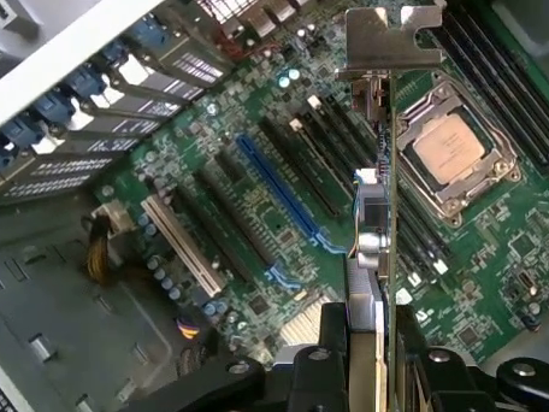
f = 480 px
Starting from the middle of the photo, should the arm slide left or right to touch the board located at (519, 227)?
a) left b) right
b
Which direction, right or left, would a camera pan that heads away from the CPU socket located at (458, 154)?
a) left b) right
a
